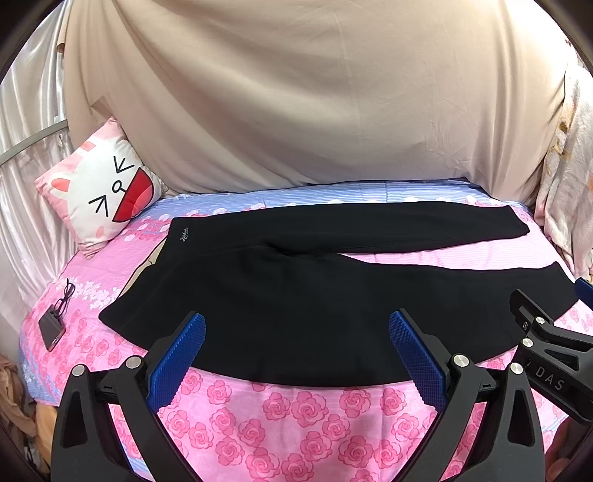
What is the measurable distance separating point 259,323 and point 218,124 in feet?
1.460

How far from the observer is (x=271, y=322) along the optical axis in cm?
28.1

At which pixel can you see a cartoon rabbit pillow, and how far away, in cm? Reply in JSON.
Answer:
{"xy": [103, 193], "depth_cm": 46.8}

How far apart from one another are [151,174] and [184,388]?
661 mm

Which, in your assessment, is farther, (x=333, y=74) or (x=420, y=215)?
(x=420, y=215)

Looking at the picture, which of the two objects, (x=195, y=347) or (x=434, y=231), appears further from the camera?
(x=434, y=231)

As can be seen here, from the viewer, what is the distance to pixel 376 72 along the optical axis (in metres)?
0.324

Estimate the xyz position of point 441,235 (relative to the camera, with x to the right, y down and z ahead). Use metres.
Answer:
(0.272, -0.025, 0.374)

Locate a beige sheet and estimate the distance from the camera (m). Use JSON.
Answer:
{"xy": [314, 104], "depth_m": 0.386}

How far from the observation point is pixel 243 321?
0.932 ft

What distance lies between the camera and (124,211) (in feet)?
1.779

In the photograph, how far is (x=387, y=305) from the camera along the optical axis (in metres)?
0.281

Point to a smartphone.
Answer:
(52, 327)

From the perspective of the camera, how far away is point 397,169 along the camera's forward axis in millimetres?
489

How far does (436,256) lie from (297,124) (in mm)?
366

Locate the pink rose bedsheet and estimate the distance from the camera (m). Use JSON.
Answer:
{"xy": [297, 415], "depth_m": 0.188}

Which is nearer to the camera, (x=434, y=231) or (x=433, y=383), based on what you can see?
(x=433, y=383)

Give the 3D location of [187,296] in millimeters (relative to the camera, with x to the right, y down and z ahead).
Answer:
(-171, 73, 322)

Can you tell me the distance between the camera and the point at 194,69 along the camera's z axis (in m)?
0.338

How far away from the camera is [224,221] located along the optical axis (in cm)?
48.5

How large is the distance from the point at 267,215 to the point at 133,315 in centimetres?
32.8
